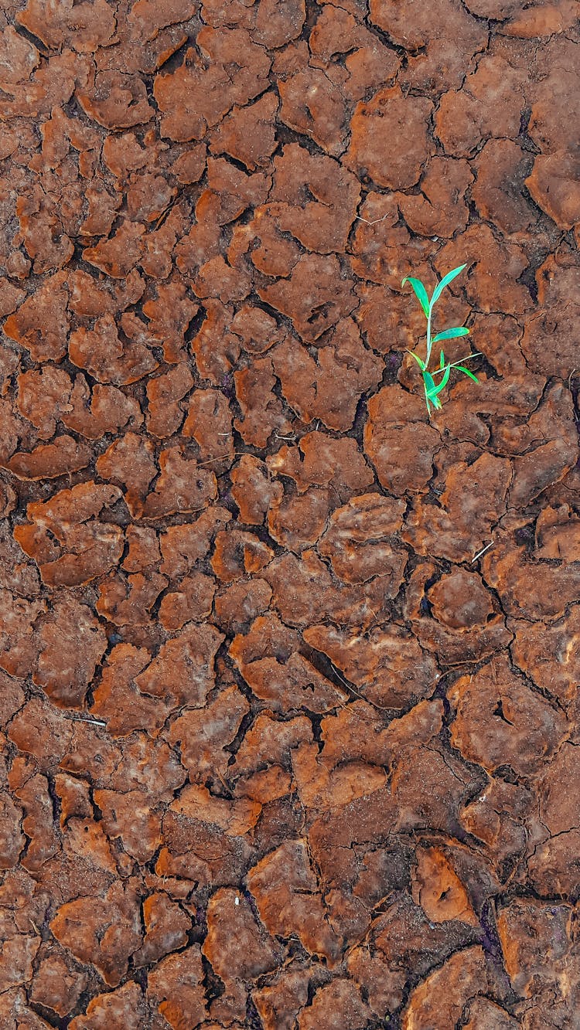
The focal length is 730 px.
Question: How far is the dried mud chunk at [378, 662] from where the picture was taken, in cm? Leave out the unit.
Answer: 42.2

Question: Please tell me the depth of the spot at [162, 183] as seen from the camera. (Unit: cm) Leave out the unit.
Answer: 42.9

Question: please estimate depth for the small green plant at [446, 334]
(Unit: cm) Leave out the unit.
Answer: 41.8

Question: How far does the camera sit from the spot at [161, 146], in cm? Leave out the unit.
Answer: 42.9

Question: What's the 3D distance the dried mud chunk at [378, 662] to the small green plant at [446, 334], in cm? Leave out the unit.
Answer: 19.3

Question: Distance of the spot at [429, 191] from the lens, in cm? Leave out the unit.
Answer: 42.4

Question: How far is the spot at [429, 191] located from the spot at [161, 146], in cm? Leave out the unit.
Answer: 16.0

